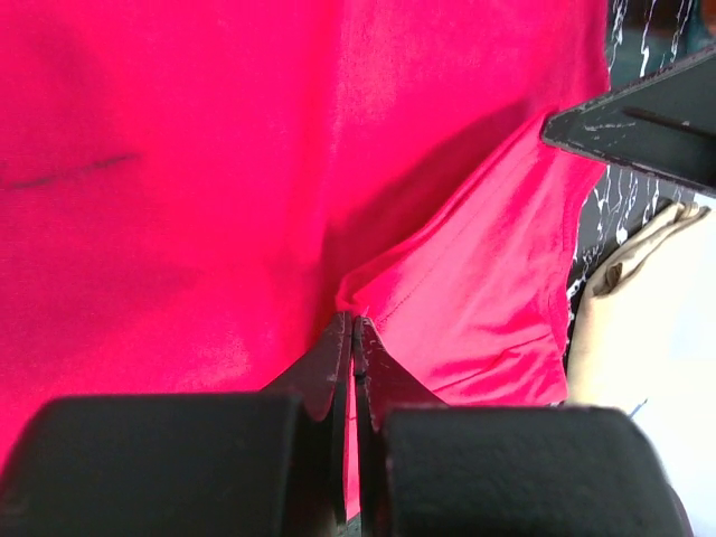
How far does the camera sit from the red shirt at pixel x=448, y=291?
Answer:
23.7cm from the camera.
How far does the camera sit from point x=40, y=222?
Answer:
11.9cm from the camera.
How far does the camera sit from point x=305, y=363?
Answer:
10.1cm from the camera.
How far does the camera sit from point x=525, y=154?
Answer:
23.4cm from the camera.
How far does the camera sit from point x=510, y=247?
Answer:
26.3cm from the camera.
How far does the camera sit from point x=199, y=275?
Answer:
15.2cm from the camera.
